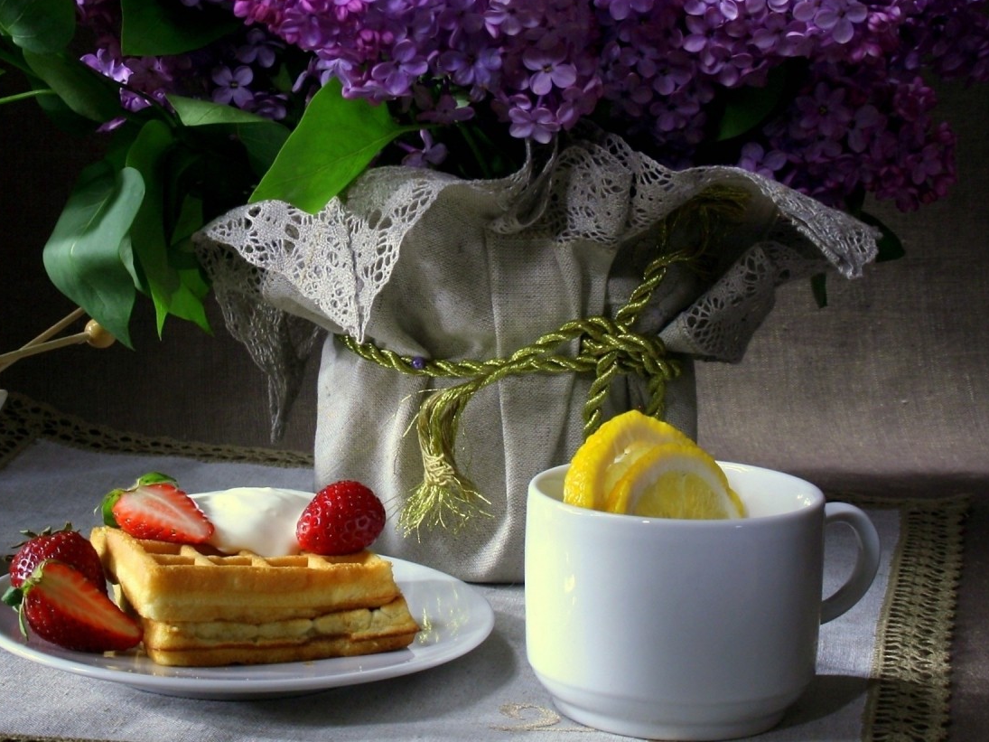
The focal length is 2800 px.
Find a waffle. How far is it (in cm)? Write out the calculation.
Pixel: (237, 583)
Edges: (105, 568), (396, 593)
Apparent size = √((396 - 105)² + (593 - 568)²) = 292 px
Physical size ≈ 10.0 cm
Depth = focal length × physical size / apparent size = 2800 × 10.0 / 292 = 95.9 cm
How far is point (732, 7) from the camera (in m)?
0.979
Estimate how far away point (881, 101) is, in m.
1.049
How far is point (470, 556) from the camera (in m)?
1.076
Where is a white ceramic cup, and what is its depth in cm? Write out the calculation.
Pixel: (684, 605)
Edges: (528, 633), (875, 574)
Apparent size = √((875 - 528)² + (633 - 574)²) = 352 px
Physical size ≈ 11.3 cm
Depth = focal length × physical size / apparent size = 2800 × 11.3 / 352 = 89.9 cm
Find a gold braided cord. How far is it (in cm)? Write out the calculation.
Pixel: (551, 355)
Edges: (398, 519), (748, 196)
Apparent size = √((748 - 398)² + (519 - 196)²) = 476 px
Physical size ≈ 17.9 cm
Depth = focal length × physical size / apparent size = 2800 × 17.9 / 476 = 105.3 cm
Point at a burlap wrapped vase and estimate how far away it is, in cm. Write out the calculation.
Pixel: (506, 319)
Edges: (271, 381), (870, 230)
Apparent size = √((870 - 271)² + (381 - 230)²) = 618 px
Physical size ≈ 23.1 cm
Depth = focal length × physical size / apparent size = 2800 × 23.1 / 618 = 104.7 cm
